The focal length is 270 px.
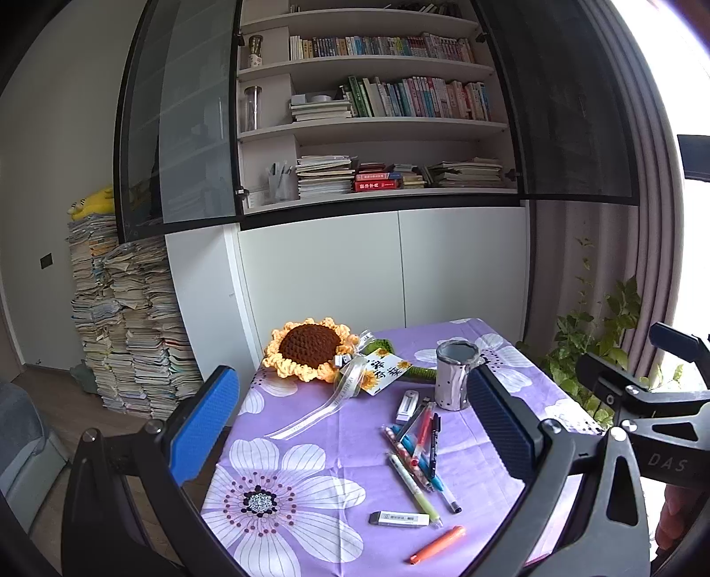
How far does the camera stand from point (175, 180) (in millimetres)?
678

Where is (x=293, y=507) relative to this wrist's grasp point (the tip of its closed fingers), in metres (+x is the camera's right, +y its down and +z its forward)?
(-0.077, 0.232, 0.120)

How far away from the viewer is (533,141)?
0.742m

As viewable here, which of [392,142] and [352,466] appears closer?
[352,466]

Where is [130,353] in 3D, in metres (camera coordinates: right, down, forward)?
(-1.067, 0.301, 0.929)

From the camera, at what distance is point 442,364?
0.393 m

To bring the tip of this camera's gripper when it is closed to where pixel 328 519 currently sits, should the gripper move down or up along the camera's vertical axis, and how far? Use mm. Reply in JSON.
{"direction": "down", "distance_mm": 234}

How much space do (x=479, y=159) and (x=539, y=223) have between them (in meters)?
0.356

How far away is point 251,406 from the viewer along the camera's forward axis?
1.495ft

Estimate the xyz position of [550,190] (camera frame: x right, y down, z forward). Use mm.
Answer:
(679, -351, 733)

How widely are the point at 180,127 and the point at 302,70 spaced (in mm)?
488

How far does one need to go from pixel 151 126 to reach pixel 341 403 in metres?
1.044

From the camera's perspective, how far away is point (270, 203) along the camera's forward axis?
0.853 metres

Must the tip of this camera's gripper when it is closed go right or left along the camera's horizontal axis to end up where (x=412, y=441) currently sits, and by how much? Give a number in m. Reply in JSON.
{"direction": "right", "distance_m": 0.082}

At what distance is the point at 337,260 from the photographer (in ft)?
2.868

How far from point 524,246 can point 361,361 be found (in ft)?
2.763

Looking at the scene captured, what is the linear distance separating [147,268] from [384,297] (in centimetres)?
92.0

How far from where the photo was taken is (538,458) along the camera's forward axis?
0.183 feet

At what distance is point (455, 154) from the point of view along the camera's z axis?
1.110 metres

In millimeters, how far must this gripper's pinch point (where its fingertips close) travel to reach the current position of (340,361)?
400

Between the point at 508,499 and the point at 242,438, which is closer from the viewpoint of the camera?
the point at 508,499

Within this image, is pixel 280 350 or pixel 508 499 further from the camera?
pixel 280 350

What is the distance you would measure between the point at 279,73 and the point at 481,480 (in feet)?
4.069

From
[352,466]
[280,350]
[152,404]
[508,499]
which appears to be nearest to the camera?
[508,499]

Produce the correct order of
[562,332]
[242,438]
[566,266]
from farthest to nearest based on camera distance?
1. [566,266]
2. [562,332]
3. [242,438]

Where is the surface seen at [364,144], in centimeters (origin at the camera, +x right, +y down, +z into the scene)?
(3.7, -63.6, 107.5)

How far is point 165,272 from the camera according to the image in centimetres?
83.8
